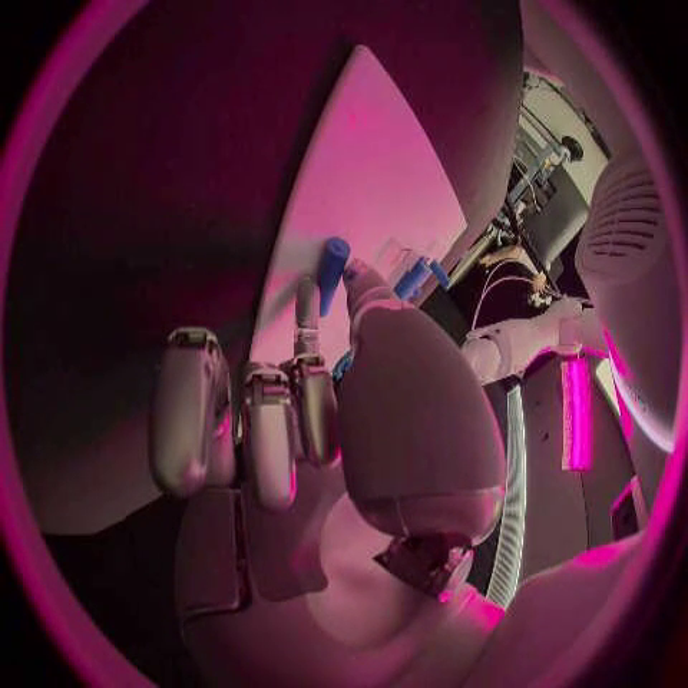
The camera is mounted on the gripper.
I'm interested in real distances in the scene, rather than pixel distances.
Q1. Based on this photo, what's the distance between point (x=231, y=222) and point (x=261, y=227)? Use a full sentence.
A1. Between point (x=231, y=222) and point (x=261, y=227), the distance is 1.5 cm.

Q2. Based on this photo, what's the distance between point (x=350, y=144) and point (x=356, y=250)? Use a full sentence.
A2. Between point (x=350, y=144) and point (x=356, y=250), the distance is 6.9 cm.

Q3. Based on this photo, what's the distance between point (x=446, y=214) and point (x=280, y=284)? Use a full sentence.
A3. Between point (x=446, y=214) and point (x=280, y=284), the distance is 22.0 cm.

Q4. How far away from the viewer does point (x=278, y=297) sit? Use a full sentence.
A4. The estimated depth of point (x=278, y=297) from the camera is 11.8 cm.

